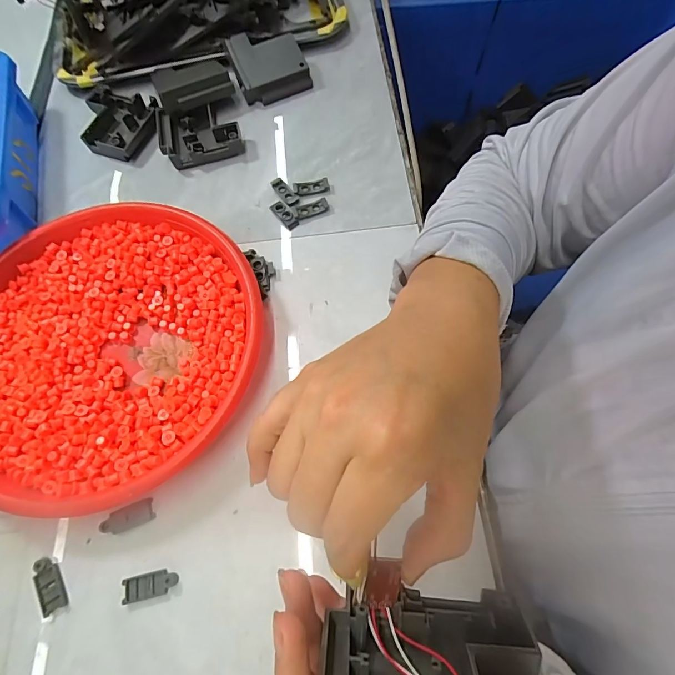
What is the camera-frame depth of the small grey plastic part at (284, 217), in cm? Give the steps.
Edges: (274, 202), (295, 227)
Physical size across the view: about 3.1 cm
Size in pixels = sqrt((295 - 274)^2 + (227 - 202)^2) = 33 px
Focal length: about 390 px
Depth = focal length * physical size / size in pixels = 390 * 3.1 / 33 = 36.6 cm
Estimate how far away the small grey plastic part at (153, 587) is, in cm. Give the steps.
Edges: (124, 592), (179, 578)
Physical size across the view: about 3.8 cm
Size in pixels = sqrt((179 - 124)^2 + (592 - 578)^2) = 57 px
Depth = focal length * physical size / size in pixels = 390 * 3.8 / 57 = 26.0 cm
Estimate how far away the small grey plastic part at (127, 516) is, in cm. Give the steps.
Edges: (99, 530), (152, 508)
Physical size across the view: about 4.1 cm
Size in pixels = sqrt((152 - 99)^2 + (530 - 508)^2) = 57 px
Depth = focal length * physical size / size in pixels = 390 * 4.1 / 57 = 28.1 cm
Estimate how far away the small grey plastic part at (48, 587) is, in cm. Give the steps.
Edges: (42, 557), (56, 611)
Physical size across the view: about 3.8 cm
Size in pixels = sqrt((56 - 42)^2 + (611 - 557)^2) = 56 px
Depth = focal length * physical size / size in pixels = 390 * 3.8 / 56 = 26.5 cm
